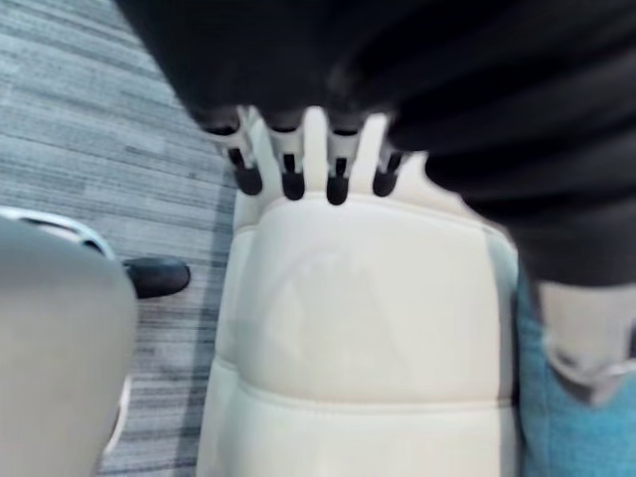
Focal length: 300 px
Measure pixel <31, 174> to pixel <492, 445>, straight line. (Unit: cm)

The distance of pixel <31, 174> from pixel <492, 445> is about 75.4 cm.

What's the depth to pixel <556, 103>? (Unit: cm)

Pixel <556, 103> is at a depth of 7.2 cm.

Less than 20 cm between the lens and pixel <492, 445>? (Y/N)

N.

